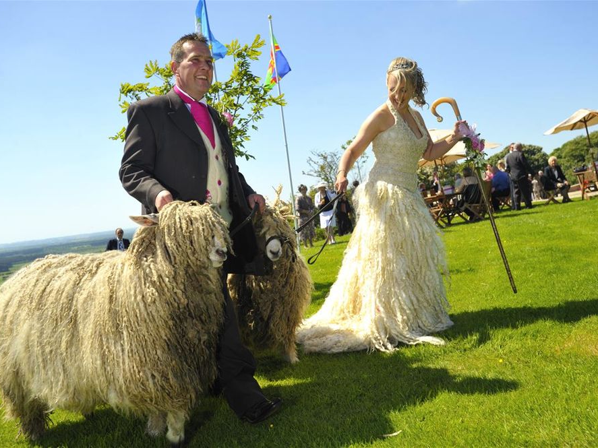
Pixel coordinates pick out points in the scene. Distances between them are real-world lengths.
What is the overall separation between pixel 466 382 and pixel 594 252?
16.7 ft

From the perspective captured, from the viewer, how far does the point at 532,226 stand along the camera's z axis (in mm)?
11498

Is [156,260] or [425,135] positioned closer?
[156,260]

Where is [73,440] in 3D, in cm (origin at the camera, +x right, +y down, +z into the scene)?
(-168, 161, 377)

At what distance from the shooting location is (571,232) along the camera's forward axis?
32.5 feet

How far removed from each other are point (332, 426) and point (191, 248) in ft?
4.88

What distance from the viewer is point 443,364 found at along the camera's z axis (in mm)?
4161

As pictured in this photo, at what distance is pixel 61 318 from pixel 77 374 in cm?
40

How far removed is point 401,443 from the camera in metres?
2.94

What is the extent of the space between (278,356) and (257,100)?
138 inches

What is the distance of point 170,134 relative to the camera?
3687 millimetres

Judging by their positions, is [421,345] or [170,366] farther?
[421,345]

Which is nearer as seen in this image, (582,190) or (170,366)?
(170,366)

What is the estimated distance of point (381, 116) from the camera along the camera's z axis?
5106mm

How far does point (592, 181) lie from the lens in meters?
17.7

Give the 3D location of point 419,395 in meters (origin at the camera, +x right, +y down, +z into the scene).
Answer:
(0.86, 1.23, 3.59)

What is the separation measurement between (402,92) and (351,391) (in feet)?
9.64

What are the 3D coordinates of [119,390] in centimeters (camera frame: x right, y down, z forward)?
(-111, 103, 314)

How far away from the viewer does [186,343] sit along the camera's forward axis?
3.31 metres

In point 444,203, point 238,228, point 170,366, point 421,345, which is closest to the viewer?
point 170,366

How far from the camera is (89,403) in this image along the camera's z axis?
338cm

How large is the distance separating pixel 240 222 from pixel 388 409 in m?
1.83

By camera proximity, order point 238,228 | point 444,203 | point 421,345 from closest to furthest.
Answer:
point 238,228 → point 421,345 → point 444,203
